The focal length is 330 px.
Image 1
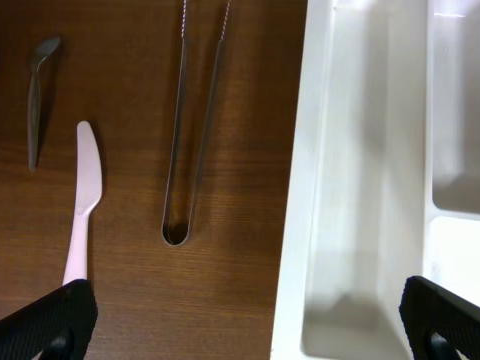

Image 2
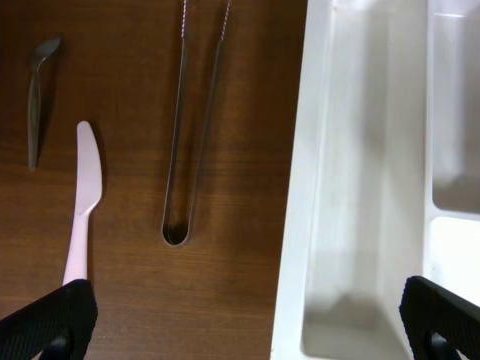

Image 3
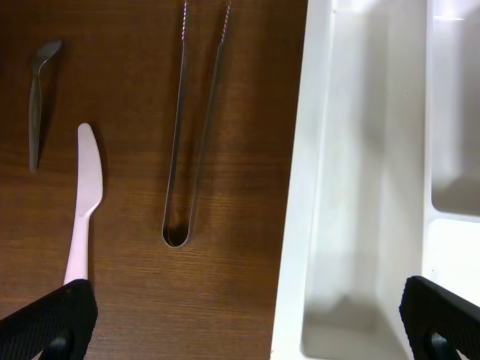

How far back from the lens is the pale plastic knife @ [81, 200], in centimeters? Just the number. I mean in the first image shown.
27.5
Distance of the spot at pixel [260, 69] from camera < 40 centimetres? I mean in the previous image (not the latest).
yes
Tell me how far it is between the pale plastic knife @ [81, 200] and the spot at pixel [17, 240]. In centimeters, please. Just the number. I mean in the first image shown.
6.2
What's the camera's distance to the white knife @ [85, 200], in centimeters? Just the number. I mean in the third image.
27.7
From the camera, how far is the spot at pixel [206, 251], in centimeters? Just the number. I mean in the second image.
26.1
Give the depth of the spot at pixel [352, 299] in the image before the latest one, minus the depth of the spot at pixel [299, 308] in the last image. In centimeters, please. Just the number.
4.6
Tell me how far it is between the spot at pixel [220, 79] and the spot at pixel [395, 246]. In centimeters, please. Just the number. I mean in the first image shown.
20.2
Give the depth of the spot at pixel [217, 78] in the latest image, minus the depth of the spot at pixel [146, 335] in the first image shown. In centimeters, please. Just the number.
4.4
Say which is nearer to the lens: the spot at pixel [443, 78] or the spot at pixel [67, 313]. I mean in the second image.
spot at pixel [67, 313]
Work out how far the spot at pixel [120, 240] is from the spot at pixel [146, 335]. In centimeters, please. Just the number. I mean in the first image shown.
7.7
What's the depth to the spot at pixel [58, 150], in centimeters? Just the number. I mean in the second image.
28.9
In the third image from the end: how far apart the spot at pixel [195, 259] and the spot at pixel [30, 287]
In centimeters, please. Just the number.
13.6
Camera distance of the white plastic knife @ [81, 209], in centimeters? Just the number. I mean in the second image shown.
27.4
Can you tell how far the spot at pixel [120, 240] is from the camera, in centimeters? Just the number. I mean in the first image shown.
26.8
